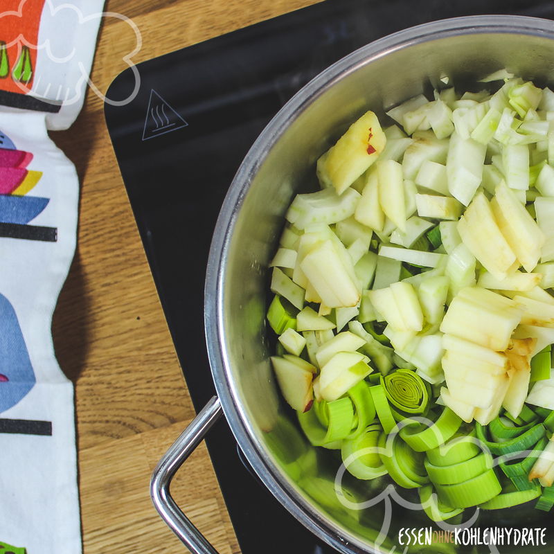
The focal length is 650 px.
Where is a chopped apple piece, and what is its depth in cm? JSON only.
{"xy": [518, 227], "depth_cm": 30.4}
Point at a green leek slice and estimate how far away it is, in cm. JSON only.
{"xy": [512, 442], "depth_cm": 31.7}
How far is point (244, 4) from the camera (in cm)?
37.3
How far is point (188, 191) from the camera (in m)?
0.368
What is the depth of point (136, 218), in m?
0.372
